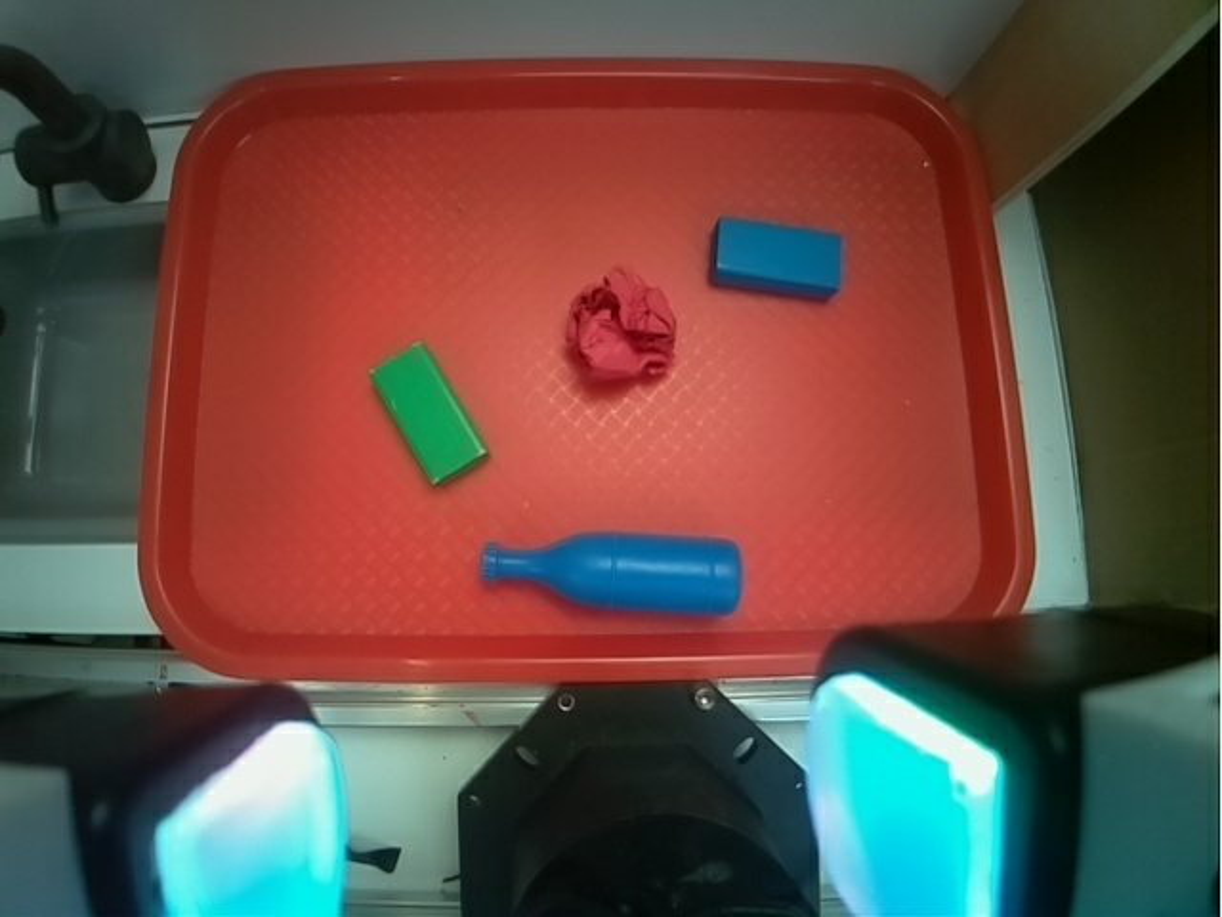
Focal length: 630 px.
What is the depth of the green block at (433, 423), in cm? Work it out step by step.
Actual size: about 6.1 cm
Edge pixels: (395, 357), (462, 473)
Size in the image = sqrt((462 - 395)^2 + (473 - 357)^2) = 134 px
Depth = focal length * actual size / size in the image = 630 * 6.1 / 134 = 28.7 cm
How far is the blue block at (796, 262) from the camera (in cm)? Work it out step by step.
Actual size: about 6.3 cm
Edge pixels: (713, 250), (843, 269)
Size in the image = sqrt((843 - 713)^2 + (269 - 250)^2) = 131 px
Depth = focal length * actual size / size in the image = 630 * 6.3 / 131 = 30.3 cm
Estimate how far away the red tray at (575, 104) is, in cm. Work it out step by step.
Actual size: about 39.6 cm
Edge pixels: (153, 372), (1012, 372)
Size in the image = 1012 - 153 = 859 px
Depth = focal length * actual size / size in the image = 630 * 39.6 / 859 = 29.0 cm
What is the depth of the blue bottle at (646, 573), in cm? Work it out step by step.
Actual size: about 11.0 cm
Edge pixels: (481, 565), (742, 579)
Size in the image = sqrt((742 - 481)^2 + (579 - 565)^2) = 261 px
Depth = focal length * actual size / size in the image = 630 * 11.0 / 261 = 26.6 cm
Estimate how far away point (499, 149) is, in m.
0.303
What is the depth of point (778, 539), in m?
0.285
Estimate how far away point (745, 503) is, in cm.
28.7
